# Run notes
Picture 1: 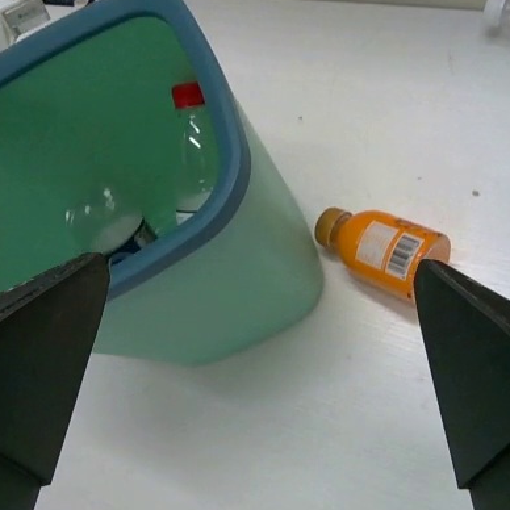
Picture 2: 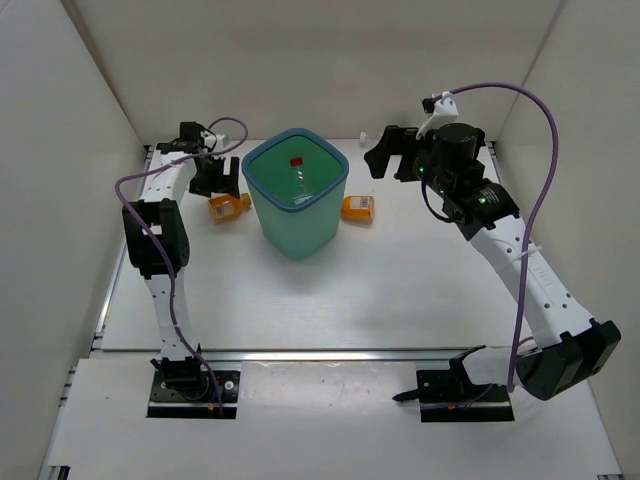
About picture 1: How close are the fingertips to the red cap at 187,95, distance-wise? 29.0 centimeters.
